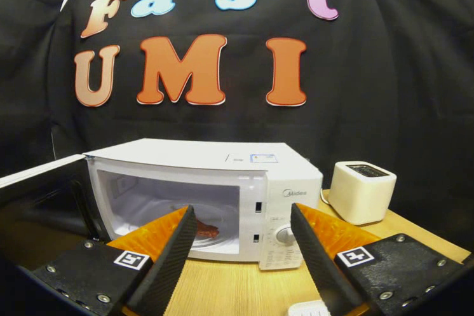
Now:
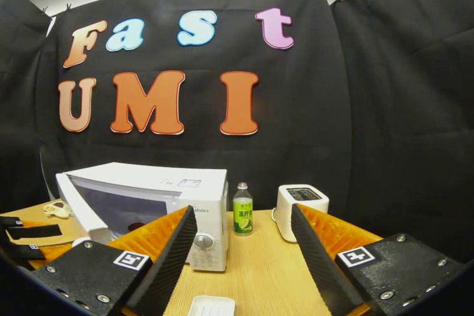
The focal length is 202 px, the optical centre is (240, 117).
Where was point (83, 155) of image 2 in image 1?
[102, 133]
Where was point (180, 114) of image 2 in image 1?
[221, 82]
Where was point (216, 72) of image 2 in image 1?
[261, 38]
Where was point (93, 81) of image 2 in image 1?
[116, 48]
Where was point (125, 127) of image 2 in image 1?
[155, 98]
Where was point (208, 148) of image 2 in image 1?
[251, 121]
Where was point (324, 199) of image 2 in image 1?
[390, 176]
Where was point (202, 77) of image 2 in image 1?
[245, 43]
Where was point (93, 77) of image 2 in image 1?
[116, 44]
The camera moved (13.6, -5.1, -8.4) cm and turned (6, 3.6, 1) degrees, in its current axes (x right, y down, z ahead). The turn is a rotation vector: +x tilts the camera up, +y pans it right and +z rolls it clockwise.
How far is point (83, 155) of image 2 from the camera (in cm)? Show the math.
Match in image 1: (102, 133)
Lens distortion: too large to triangulate
Depth by eye: about 74.2 cm
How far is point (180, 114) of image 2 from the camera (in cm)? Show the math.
Match in image 1: (221, 82)
Lens distortion: too large to triangulate
Depth by eye: about 83.0 cm
